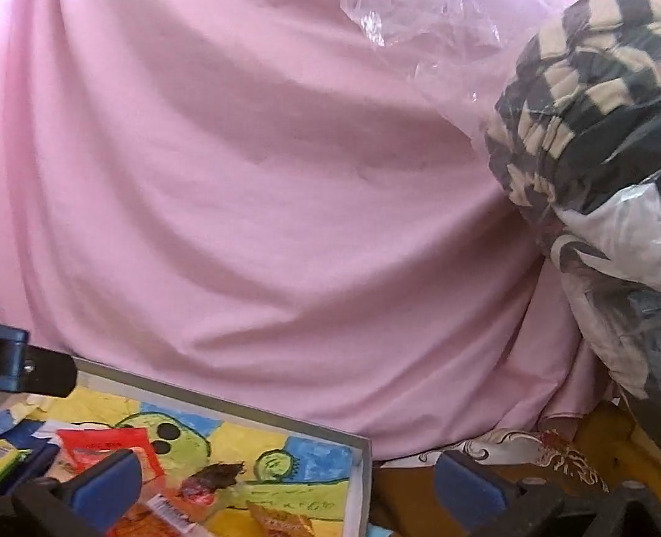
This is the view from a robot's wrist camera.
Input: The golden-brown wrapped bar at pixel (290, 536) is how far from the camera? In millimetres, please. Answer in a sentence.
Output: Judging by eye, the golden-brown wrapped bar at pixel (290, 536) is 290 millimetres from the camera.
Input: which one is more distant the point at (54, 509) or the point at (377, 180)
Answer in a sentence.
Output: Between the point at (54, 509) and the point at (377, 180), the greater distance from the camera belongs to the point at (377, 180).
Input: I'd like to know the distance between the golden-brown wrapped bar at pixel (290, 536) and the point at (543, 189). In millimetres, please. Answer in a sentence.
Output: As the crow flies, the golden-brown wrapped bar at pixel (290, 536) to the point at (543, 189) is 299 millimetres.
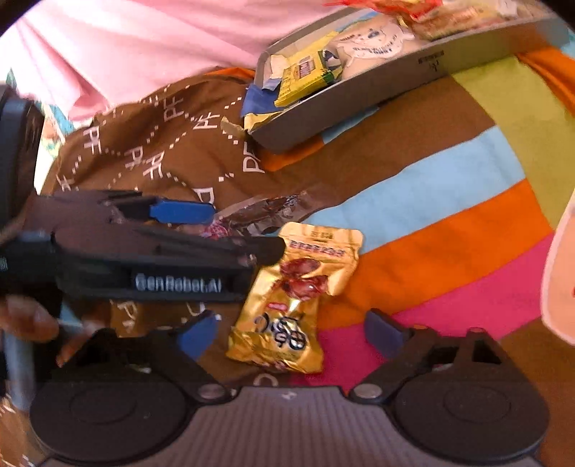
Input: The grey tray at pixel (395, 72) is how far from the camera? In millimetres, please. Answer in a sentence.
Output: Judging by eye, the grey tray at pixel (395, 72) is 156 millimetres from the camera.
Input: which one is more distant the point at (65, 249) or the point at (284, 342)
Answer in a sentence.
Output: Between the point at (65, 249) and the point at (284, 342), the greater distance from the camera belongs to the point at (284, 342).
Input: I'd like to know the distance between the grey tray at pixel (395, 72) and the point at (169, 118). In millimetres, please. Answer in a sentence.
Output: As the crow flies, the grey tray at pixel (395, 72) to the point at (169, 118) is 241 millimetres.
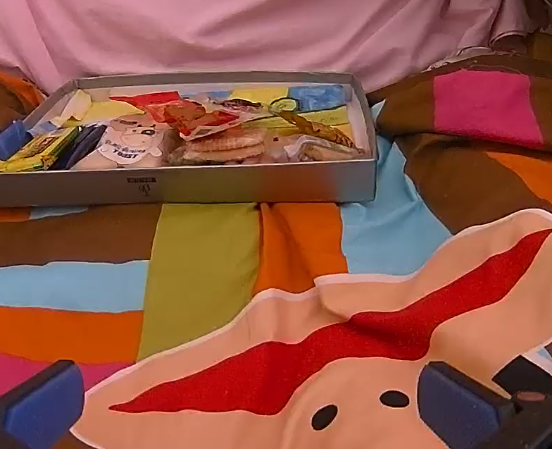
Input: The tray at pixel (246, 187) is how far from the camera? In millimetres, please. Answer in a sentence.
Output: Judging by eye, the tray at pixel (246, 187) is 397 millimetres from the camera.
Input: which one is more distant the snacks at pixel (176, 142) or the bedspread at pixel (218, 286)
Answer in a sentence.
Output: Between the snacks at pixel (176, 142) and the bedspread at pixel (218, 286), the greater distance from the camera belongs to the snacks.
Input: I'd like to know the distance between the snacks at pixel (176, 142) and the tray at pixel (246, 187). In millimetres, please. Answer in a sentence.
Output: As the crow flies, the snacks at pixel (176, 142) to the tray at pixel (246, 187) is 96 millimetres.
